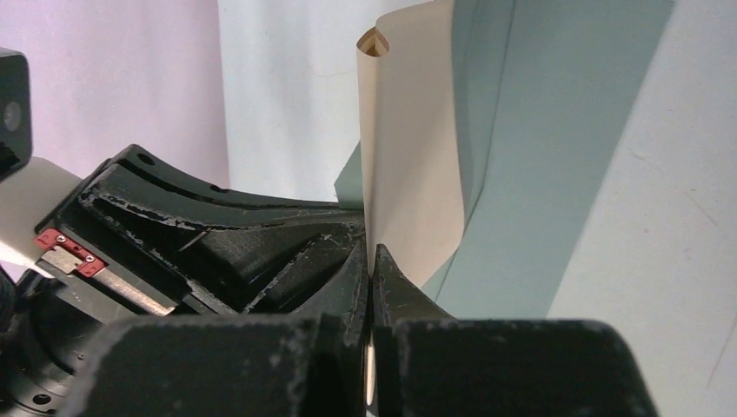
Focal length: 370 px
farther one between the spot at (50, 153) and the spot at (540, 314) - The spot at (50, 153)
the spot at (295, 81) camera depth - 494 mm
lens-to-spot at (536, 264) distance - 312 mm
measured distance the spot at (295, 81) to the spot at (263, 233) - 382 mm
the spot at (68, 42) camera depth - 515 mm
